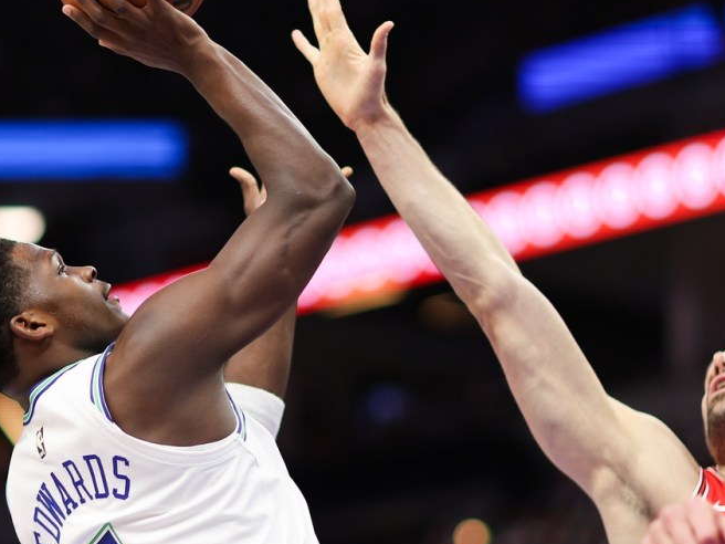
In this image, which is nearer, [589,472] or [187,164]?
[589,472]

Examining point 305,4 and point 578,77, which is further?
point 305,4

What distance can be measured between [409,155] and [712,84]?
12.1 m

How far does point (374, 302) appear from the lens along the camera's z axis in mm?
21741

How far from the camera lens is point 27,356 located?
364cm

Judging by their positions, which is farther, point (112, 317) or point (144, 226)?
point (144, 226)

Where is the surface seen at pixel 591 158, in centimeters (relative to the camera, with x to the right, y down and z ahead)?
(230, -113, 1502)

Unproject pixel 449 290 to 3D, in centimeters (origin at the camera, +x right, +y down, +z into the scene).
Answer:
(118, 25, 2046)

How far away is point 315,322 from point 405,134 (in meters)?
19.5

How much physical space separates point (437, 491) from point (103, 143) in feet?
21.1

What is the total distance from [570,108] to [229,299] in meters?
14.0

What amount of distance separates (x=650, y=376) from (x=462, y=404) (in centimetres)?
336

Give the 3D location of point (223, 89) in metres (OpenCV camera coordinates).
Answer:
(-0.32, -0.43, 3.52)

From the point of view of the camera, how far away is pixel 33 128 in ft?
66.7

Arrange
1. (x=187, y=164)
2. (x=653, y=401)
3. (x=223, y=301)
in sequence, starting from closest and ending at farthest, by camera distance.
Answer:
(x=223, y=301) < (x=653, y=401) < (x=187, y=164)

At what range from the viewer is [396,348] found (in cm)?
2390

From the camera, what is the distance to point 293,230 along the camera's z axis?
3.39 metres

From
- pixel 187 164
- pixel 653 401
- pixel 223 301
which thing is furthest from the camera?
pixel 187 164

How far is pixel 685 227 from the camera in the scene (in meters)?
16.5

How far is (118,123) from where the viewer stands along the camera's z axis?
2045cm

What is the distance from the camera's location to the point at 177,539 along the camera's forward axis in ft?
11.2

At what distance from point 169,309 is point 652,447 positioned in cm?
126

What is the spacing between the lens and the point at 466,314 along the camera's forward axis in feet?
74.6
